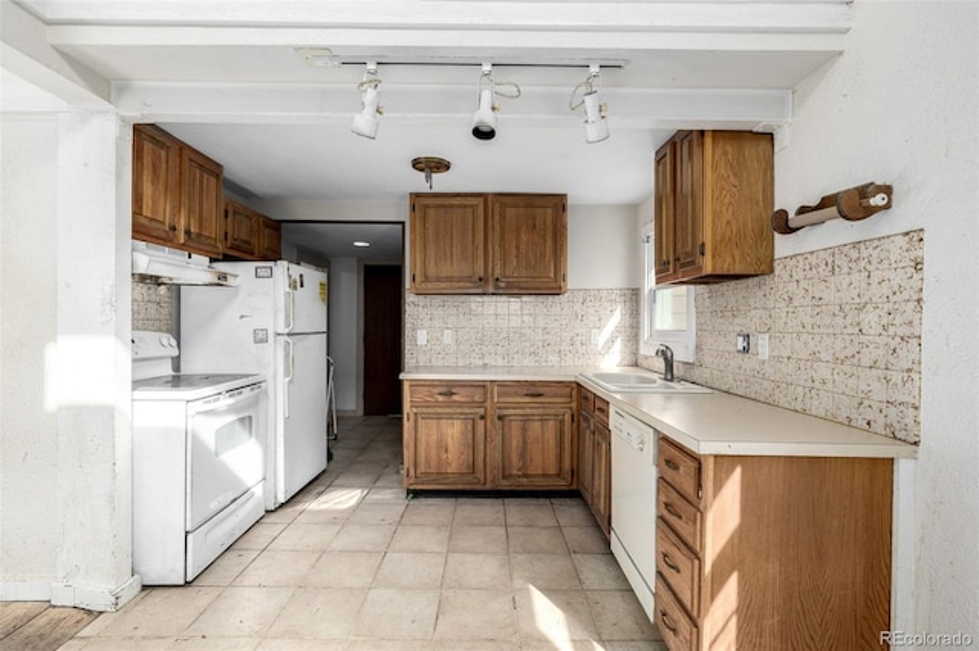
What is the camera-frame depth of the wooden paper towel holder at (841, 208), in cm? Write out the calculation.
Edges: (772, 228), (893, 193)
Real size across the line of sight ~ 39.4 cm
Size in pixels = sqrt((893 - 772)**2 + (228 - 193)**2) = 126 px
Focal length ~ 480 px
Distance = focal length * real size / size in pixels = 480 * 39.4 / 126 = 150.1 cm
